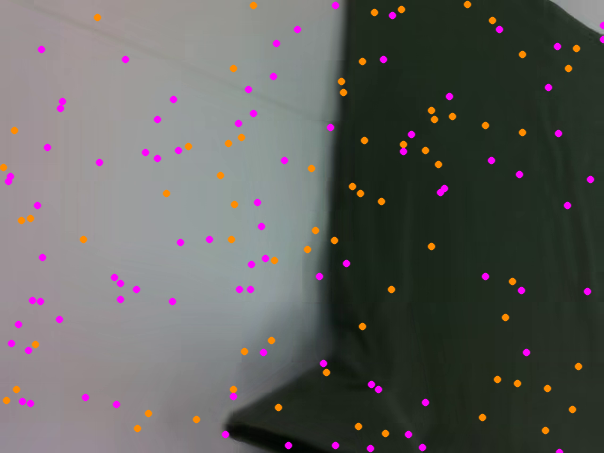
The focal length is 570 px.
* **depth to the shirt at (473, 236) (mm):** 417
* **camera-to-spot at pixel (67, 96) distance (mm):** 293
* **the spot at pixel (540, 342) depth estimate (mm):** 416
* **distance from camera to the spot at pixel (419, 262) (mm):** 381
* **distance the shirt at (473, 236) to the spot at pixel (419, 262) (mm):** 61
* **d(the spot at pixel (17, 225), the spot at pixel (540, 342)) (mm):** 348
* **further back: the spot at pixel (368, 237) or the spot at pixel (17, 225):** spot at pixel (368, 237)
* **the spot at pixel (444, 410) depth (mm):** 349
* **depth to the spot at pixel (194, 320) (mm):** 287
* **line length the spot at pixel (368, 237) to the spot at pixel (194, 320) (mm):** 131
